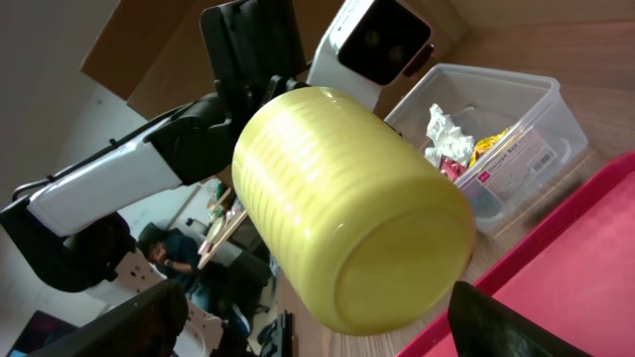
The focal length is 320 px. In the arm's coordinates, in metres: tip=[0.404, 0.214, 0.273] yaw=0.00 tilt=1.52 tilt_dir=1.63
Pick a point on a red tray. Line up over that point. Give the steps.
Red tray: pixel (563, 278)
Where the gripper would land: (323, 302)
Gap right in the image ~ 0.043 m
Gap up in the image ~ 0.157 m
Image right, in the arm's axes = (cos(yaw), sin(yaw)) = (cos(0.00), sin(0.00)) = (1.000, 0.000)
Image up, in the arm's axes = (-sin(yaw), cos(yaw)) = (0.000, 1.000)
Move = gap right * image right + gap up * image up = 0.043 * (1.000, 0.000) + 0.157 * (0.000, 1.000) = (0.043, 0.157) m
New position = tip + move = (0.404, 0.214) + (0.043, 0.157) = (0.447, 0.371) m
Length of the move = sqrt(0.043**2 + 0.157**2) = 0.163 m
Already lined up (within 0.02 m)? 0.163 >= 0.02, so no
